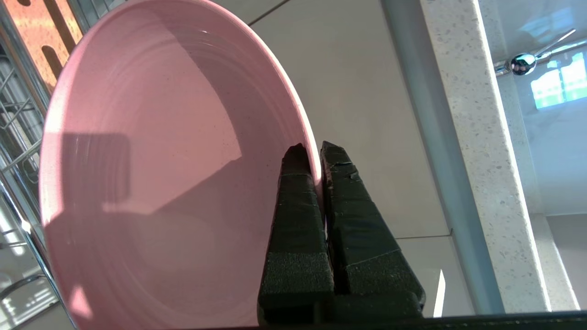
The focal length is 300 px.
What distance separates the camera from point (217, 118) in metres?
0.168

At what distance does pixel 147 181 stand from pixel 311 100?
0.762ft

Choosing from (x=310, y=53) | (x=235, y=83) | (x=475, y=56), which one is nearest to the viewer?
(x=235, y=83)

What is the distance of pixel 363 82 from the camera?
0.324 m

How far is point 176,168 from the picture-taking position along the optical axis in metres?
0.184

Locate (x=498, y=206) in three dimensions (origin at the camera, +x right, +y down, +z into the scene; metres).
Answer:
(0.197, 0.036, 0.283)

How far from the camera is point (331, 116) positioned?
0.361 metres

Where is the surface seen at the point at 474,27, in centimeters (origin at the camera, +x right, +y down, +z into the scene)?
(15.0, -11.6, 24.1)

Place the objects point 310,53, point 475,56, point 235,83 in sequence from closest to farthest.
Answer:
point 235,83 < point 475,56 < point 310,53

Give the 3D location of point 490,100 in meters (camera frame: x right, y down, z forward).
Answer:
(0.171, -0.059, 0.255)

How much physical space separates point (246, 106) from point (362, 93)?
20.9 centimetres

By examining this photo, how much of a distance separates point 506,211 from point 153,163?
309 mm

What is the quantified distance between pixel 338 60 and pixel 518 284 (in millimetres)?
301

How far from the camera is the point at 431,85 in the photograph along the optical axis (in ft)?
0.944

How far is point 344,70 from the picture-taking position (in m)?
0.331

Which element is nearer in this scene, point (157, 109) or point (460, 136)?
point (157, 109)

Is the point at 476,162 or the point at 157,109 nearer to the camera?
the point at 157,109

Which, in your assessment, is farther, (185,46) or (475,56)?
(475,56)

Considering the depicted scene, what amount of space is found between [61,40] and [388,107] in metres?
0.306

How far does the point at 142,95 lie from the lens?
181mm

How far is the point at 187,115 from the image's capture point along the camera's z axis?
0.576 ft

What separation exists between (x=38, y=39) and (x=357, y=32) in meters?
0.281

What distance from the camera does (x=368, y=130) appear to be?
34.2 centimetres
